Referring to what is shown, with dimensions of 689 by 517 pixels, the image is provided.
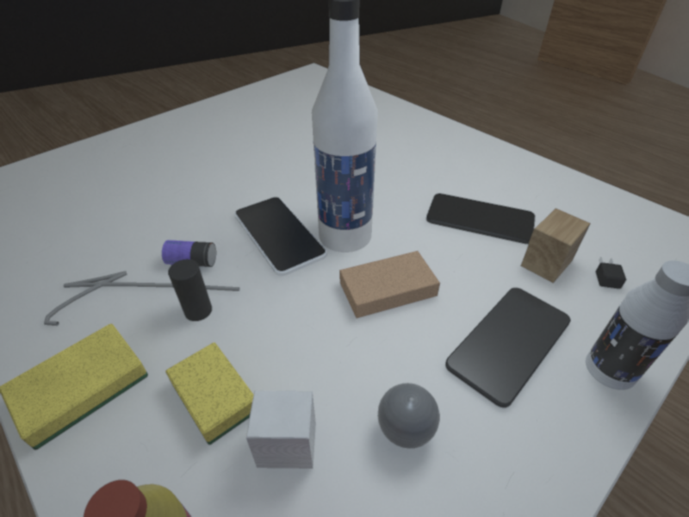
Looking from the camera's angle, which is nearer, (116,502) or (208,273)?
(116,502)

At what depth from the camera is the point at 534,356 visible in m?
0.471

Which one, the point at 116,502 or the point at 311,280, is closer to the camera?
the point at 116,502

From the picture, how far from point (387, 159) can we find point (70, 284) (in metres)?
0.522

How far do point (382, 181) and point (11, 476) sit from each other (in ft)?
3.551

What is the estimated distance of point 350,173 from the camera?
51.8 cm

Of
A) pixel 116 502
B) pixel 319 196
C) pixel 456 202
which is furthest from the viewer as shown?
pixel 456 202

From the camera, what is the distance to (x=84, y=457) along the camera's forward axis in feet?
1.326

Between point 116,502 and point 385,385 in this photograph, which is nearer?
point 116,502

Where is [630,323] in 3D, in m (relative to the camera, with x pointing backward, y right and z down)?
(-0.401, 0.261, 0.059)

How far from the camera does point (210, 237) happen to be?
0.629m

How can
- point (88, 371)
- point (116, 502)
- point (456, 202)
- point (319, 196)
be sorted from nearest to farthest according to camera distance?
point (116, 502) → point (88, 371) → point (319, 196) → point (456, 202)

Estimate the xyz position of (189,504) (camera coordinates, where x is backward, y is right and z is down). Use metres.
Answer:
(-0.375, -0.132, 0.210)

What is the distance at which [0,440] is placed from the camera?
3.521 feet

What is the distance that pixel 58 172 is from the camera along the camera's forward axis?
75.4 centimetres

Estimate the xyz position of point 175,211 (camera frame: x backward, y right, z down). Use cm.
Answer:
(-67.3, -26.0, -7.2)

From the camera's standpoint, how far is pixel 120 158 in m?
0.788

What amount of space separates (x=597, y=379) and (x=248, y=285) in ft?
1.346

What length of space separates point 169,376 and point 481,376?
0.317 metres

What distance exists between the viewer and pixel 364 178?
532 mm

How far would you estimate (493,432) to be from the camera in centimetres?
42.0

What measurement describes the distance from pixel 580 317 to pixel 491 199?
0.793ft

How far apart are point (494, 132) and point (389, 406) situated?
2086mm
